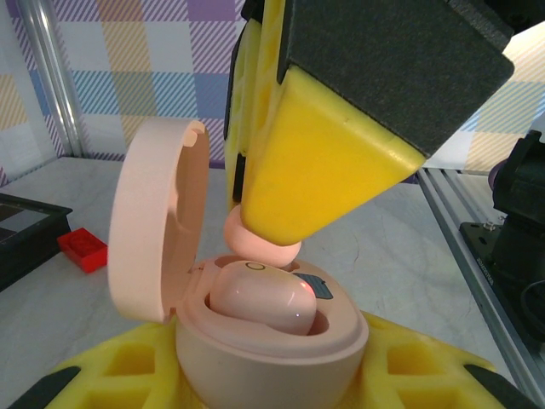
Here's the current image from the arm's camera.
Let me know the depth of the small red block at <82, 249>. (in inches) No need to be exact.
15in
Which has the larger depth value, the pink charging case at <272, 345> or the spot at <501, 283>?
the spot at <501, 283>
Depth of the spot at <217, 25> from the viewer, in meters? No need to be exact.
0.60m
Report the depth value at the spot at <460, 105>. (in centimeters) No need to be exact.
7cm
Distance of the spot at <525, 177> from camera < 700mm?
yes
